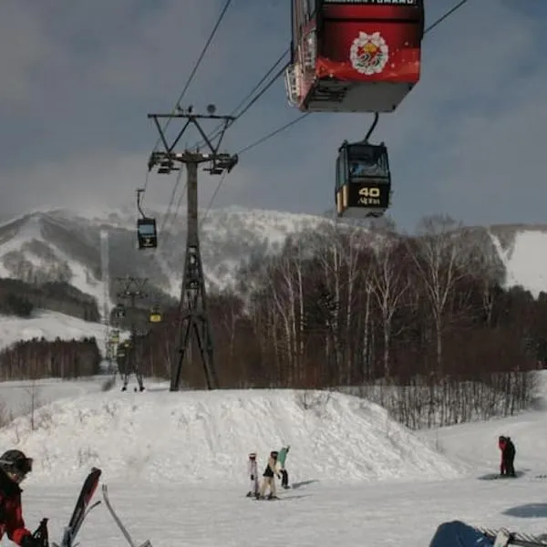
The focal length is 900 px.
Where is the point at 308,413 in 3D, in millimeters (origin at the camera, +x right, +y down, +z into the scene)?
(1273, 5077, 32750)

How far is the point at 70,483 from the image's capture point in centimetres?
2914

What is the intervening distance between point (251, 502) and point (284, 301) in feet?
141

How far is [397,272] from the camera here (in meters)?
67.5

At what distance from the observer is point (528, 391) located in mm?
59844

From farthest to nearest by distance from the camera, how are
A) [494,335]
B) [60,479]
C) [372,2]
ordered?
[494,335] → [60,479] → [372,2]

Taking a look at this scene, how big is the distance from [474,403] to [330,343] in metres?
9.82

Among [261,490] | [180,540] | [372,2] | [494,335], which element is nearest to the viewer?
[372,2]

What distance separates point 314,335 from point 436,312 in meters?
8.18

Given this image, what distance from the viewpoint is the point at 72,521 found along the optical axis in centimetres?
822

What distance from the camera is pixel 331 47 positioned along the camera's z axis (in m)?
11.1

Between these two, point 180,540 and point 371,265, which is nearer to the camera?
point 180,540

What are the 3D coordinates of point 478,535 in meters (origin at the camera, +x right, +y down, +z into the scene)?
(1.04, 1.33, 4.58)

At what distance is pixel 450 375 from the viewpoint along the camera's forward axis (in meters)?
56.7

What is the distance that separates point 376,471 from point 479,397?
28414mm

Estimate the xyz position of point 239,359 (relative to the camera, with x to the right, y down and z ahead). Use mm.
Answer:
(-1936, 4879, 51125)

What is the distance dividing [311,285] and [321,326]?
578 centimetres

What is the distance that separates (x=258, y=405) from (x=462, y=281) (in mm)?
44019

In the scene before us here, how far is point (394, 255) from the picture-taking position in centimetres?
7106

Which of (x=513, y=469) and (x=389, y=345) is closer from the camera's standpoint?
(x=513, y=469)

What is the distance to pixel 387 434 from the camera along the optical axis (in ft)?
107

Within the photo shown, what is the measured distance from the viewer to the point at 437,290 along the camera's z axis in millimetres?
58125

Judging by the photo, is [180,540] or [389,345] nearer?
[180,540]
